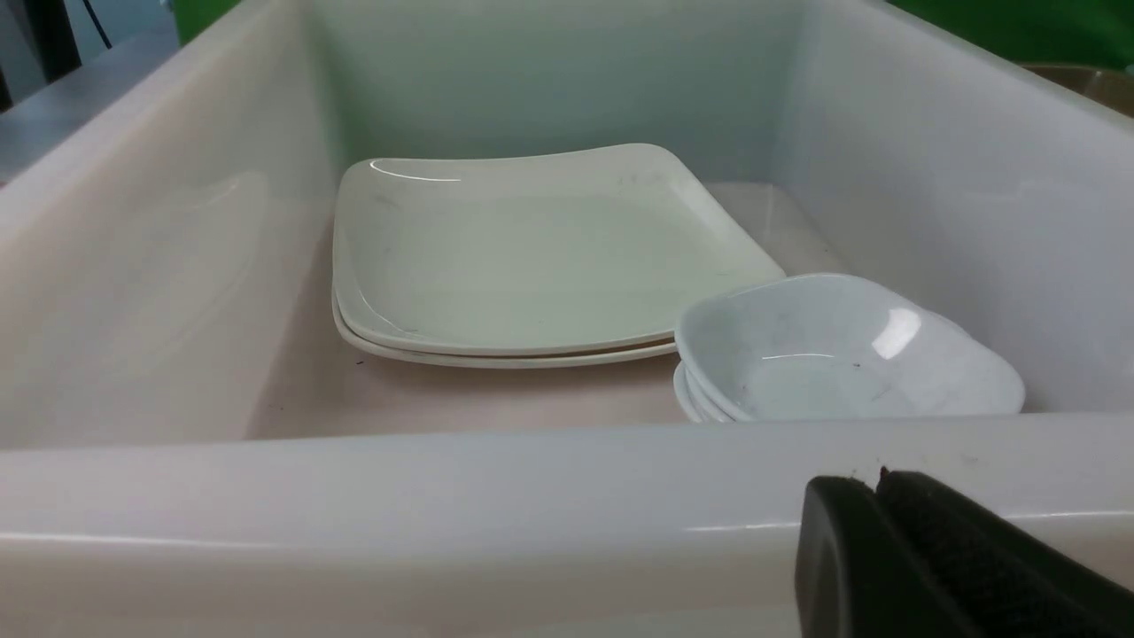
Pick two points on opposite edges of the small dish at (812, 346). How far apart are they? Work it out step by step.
True size ≈ 12.3 cm
Opposite edges: (679, 349), (979, 343)
Size in pixels = √((979 − 679)² + (349 − 343)²) = 300 px
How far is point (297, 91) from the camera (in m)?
0.465
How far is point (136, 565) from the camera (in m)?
0.133
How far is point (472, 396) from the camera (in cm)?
38.7
